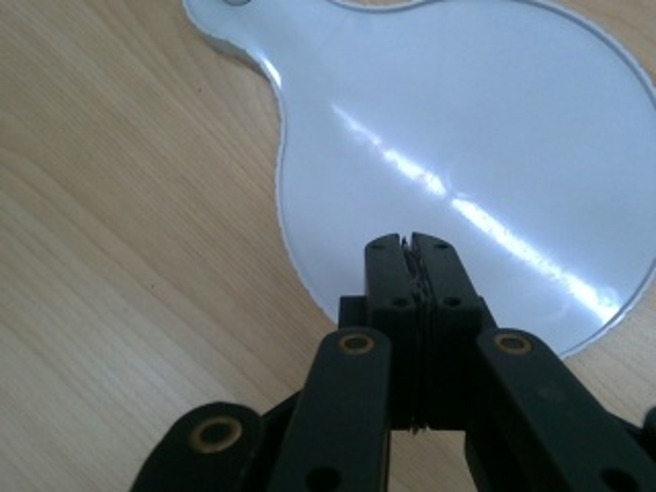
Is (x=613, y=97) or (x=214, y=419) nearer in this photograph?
(x=214, y=419)

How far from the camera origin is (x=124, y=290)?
233 mm

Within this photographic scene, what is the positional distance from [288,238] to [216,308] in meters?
0.053

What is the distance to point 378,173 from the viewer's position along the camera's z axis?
196mm

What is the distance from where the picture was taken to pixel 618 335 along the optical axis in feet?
0.583

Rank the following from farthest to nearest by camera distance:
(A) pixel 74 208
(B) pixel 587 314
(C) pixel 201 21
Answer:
1. (A) pixel 74 208
2. (C) pixel 201 21
3. (B) pixel 587 314

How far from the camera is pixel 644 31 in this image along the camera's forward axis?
0.607ft

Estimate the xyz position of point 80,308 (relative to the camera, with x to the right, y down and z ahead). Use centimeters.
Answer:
(-12.5, 3.2, 23.8)

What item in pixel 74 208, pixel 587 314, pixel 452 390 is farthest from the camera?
pixel 74 208

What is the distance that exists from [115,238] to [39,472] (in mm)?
122

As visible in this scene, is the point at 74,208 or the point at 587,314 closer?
the point at 587,314

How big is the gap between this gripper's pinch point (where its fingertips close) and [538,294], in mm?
94

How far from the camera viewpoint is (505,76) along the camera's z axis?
18.8 cm

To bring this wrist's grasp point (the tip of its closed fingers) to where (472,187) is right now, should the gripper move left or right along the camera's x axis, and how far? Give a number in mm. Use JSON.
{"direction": "right", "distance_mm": 43}

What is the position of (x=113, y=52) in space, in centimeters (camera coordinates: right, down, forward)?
(-11.3, -10.3, 24.6)

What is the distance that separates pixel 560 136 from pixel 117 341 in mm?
229

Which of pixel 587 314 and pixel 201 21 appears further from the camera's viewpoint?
pixel 201 21

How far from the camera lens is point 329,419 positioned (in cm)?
5.6

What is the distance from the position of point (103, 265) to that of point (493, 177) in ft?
0.640

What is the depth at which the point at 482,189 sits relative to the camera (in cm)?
18.5

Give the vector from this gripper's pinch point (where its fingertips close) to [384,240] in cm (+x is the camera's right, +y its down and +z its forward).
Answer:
(-0.3, -0.8, 1.7)

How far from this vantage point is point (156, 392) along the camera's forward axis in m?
0.224

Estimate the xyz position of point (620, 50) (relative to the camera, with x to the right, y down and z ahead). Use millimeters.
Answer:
(122, -82, 174)

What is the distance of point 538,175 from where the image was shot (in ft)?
0.594

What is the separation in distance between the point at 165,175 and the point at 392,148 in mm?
117

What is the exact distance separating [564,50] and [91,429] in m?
0.284

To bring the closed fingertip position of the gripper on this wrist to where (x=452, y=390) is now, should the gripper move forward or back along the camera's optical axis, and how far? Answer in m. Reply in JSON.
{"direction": "back", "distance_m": 0.031}
